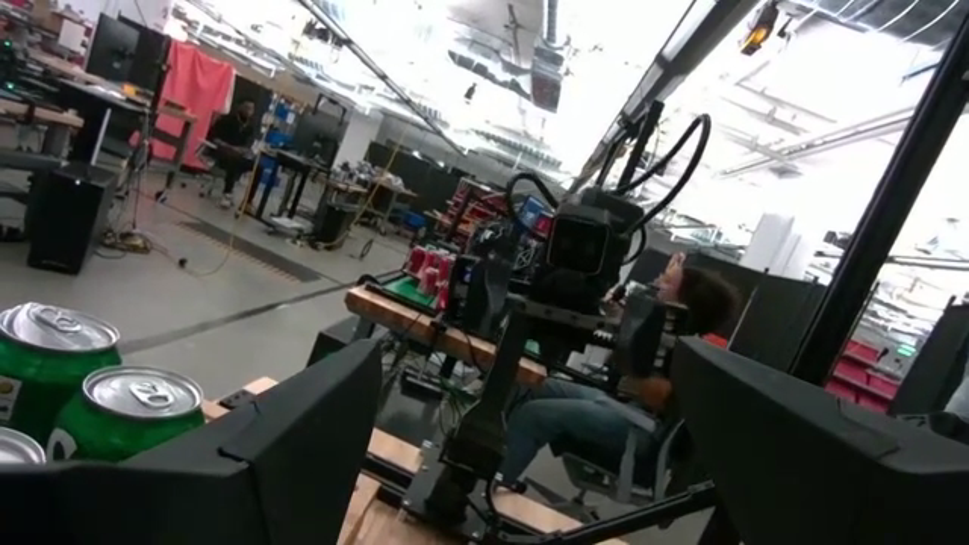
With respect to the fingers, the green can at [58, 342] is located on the left.
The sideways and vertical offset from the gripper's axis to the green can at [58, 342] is 0.244 m to the left and 0.068 m down.
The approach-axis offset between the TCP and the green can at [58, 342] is 0.138 m.
